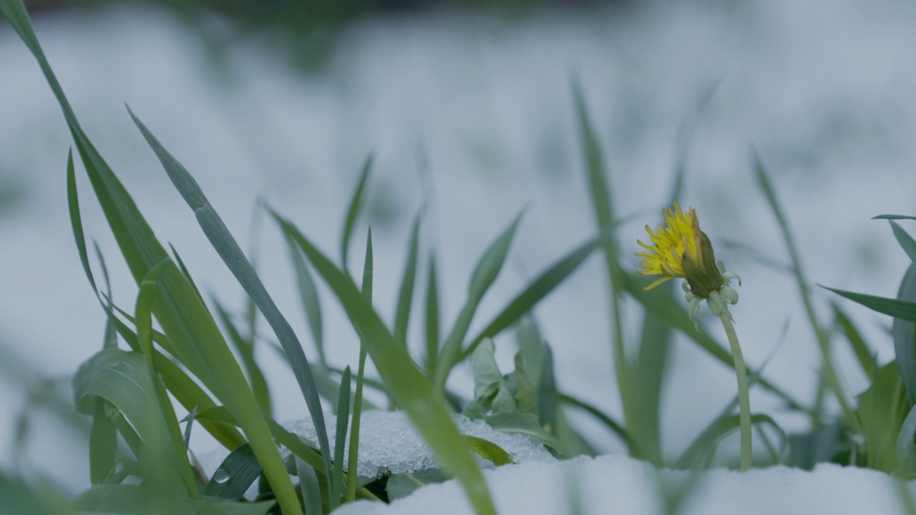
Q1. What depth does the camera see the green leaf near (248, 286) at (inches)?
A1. ~10.0 inches

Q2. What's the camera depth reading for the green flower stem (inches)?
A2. ~10.0 inches

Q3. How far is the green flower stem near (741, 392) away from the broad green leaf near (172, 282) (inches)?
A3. ~6.5 inches

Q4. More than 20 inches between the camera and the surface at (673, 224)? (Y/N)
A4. N

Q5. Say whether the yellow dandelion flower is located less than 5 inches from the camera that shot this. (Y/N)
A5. N

